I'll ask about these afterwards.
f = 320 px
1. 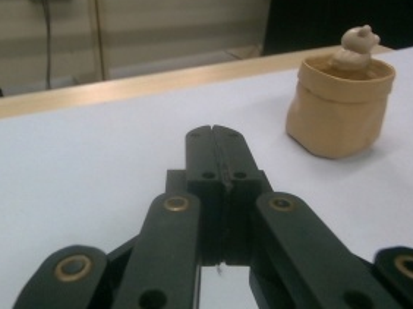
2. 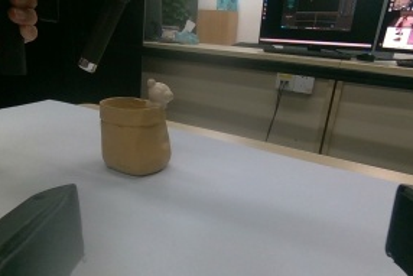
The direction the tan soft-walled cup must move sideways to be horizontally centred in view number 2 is right.
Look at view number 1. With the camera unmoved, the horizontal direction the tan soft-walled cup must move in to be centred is left.
